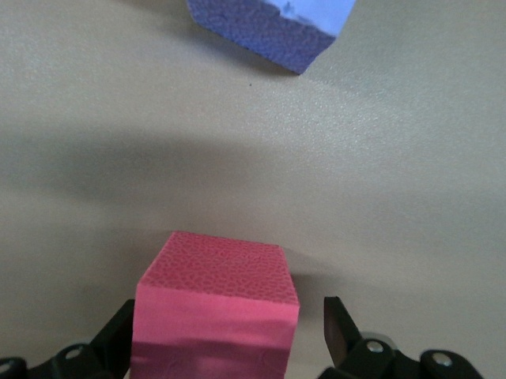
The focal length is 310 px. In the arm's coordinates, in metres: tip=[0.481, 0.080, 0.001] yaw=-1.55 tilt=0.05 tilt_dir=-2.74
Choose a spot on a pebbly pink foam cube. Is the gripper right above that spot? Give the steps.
Pebbly pink foam cube: pixel (217, 312)
Where the gripper would land: (234, 301)
Offset right in the image: about -0.003 m
Offset up in the image: about 0.026 m (measured in the arm's xy plane; from this camera angle, the point appears below the landing spot)
Image right, in the arm's axes = (cos(yaw), sin(yaw)) = (cos(-1.55), sin(-1.55)) = (0.021, -1.000)
Image up, in the arm's axes = (-sin(yaw), cos(yaw)) = (1.000, 0.021)
Move = offset right * image right + offset up * image up = -0.003 * (0.021, -1.000) + 0.026 * (1.000, 0.021) = (0.026, 0.004) m
Target = tip + move = (0.481, 0.080) + (0.026, 0.004) = (0.507, 0.084) m
Distance to move = sqrt(0.026^2 + 0.004^2) = 0.026 m
Lined up (within 0.02 m)? 0.026 >= 0.02, so no
